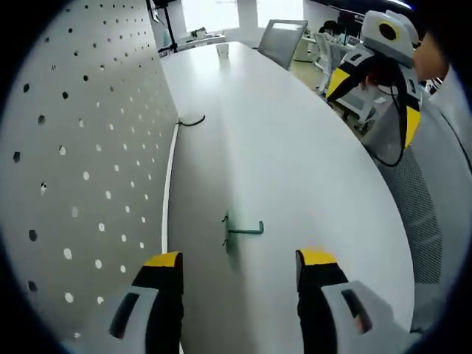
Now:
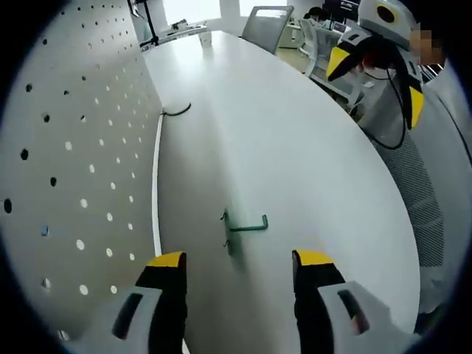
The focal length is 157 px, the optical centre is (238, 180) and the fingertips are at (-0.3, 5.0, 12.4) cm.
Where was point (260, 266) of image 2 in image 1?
[254, 269]
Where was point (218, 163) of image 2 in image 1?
[225, 170]
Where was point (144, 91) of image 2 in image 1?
[159, 99]
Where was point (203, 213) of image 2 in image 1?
[207, 217]
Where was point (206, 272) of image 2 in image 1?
[203, 273]
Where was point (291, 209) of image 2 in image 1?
[287, 216]
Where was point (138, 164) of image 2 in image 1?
[141, 173]
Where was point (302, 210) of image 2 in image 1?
[297, 218]
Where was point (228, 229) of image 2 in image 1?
[227, 230]
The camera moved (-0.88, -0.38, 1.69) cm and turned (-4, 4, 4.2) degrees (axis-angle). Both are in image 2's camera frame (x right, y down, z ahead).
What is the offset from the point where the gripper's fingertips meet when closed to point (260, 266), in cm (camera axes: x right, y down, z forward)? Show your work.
In image 1: (254, 269)
Lens distortion: significant, but it mostly cancels in the depth
Without the rotation = (254, 269) rotated by (4, -4, -4.2) degrees = (248, 254)
Parallax in x = 248 − 260 = -12 px
Pixels from centre = 248 − 238 = 10 px
Depth = (focal length × move right − pixels from centre × move ahead) / parallax = (157 × (-0.88) − 10 × 1.69) / (-12) = (-138.16 − 16.9) / (-12) = -155.06 / (-12) = 12.9 cm
Right of the camera ≈ 2.1 cm
Down from the camera ≈ 8.0 cm
From the fingertips = (right, down, depth) − fingertips = (2.1, 8.0, 12.9) − (-0.3, 5.0, 12.4) = (2.4, 3.0, 0.5) cm
Between the fingers? no
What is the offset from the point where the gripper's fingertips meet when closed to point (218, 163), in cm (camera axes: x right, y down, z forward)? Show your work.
In image 1: (225, 170)
Lens distortion: small
Without the rotation = (225, 170) rotated by (4, -4, -4.2) degrees = (213, 160)
Parallax in x = 213 − 218 = -5 px, too small to triangulate
Estimated depth ≈ 19.0 cm
Right of the camera = (x − centre x) × depth / focal length = (218 − 238) × 19.0 / 157 = -2.4 cm
Down from the camera = (y − centre y) × depth / focal length = (163 − 180) × 19.0 / 157 = -2.1 cm
From the fingertips = (right, down, depth) − fingertips = (-2.4, -2.1, 19.0) − (-0.3, 5.0, 12.4) = (-2.1, -7.1, 6.6) cm
Between the fingers? no
